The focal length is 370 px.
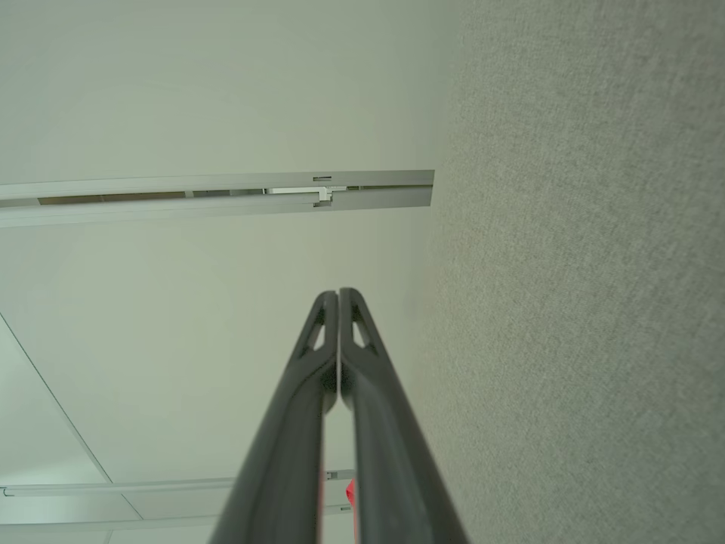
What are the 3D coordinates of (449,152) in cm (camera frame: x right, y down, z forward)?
(8.3, -11.5, 36.6)

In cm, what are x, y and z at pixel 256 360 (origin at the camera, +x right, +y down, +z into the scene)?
(-26.8, 22.3, 91.9)

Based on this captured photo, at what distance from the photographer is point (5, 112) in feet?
1.89

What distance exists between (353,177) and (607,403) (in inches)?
24.08

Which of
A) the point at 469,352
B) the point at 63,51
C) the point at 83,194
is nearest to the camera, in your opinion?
the point at 469,352

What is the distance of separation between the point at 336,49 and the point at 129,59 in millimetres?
343

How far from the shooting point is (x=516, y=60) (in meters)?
0.25

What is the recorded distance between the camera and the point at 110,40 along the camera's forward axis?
0.55 m

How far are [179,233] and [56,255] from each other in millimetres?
267

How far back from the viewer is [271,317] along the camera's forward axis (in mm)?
860

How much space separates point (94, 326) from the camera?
2.619 feet

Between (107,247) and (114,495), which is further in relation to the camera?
(114,495)

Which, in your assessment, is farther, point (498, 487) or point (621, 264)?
point (498, 487)

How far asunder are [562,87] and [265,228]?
620mm

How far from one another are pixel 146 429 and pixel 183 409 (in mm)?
146

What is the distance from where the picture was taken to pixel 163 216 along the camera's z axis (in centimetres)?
69.5

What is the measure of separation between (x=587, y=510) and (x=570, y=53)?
0.23 meters

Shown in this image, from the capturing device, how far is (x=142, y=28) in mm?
551

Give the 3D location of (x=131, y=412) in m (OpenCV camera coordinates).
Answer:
(-0.630, 0.386, 0.951)

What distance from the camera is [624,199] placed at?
171mm

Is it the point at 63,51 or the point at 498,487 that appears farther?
the point at 63,51

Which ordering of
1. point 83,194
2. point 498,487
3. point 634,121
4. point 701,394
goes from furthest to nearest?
point 83,194 → point 498,487 → point 634,121 → point 701,394

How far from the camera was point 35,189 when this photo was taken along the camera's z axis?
0.64 meters
